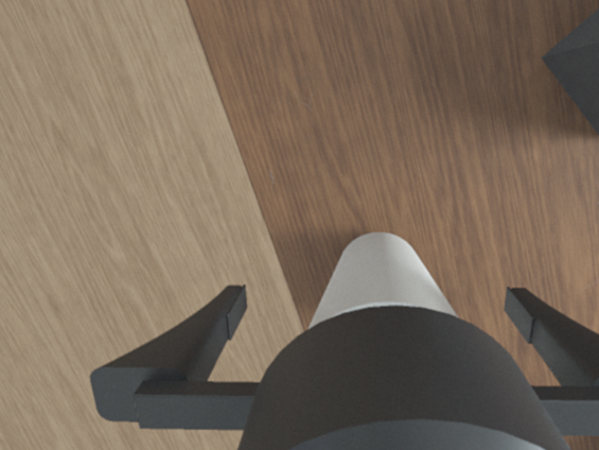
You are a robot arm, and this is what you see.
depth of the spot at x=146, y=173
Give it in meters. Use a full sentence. The distance from the camera to the spot at x=146, y=173 is 1.26 m.
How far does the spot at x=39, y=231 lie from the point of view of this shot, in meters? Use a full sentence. The estimated depth of the spot at x=39, y=231 from the camera is 1.38 m.
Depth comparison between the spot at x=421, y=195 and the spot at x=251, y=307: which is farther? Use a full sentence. Of the pair the spot at x=421, y=195 and the spot at x=251, y=307, the one farther out is the spot at x=251, y=307.
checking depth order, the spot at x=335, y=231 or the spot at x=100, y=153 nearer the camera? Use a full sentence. Of the spot at x=335, y=231 and the spot at x=100, y=153, the lower depth value goes to the spot at x=335, y=231.
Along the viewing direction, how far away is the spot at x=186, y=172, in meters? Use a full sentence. Seen from the camera, the spot at x=186, y=172 lies at a depth of 1.23 m.
